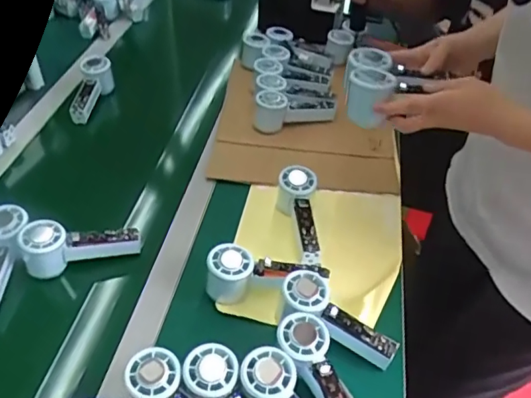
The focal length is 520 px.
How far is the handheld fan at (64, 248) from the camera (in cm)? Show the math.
Edges: (22, 260), (136, 228)
Real size ≈ 15.9 cm
Size in the image = sqrt((136 - 22)^2 + (260 - 228)^2) = 118 px
Distance from the camera = focal length * real size / size in the image = 520 * 15.9 / 118 = 70.1 cm
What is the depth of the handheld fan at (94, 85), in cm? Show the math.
Edges: (100, 55), (84, 125)
Real size ≈ 13.5 cm
Size in the image = sqrt((100 - 84)^2 + (125 - 55)^2) = 72 px
Distance from the camera = focal length * real size / size in the image = 520 * 13.5 / 72 = 97.5 cm
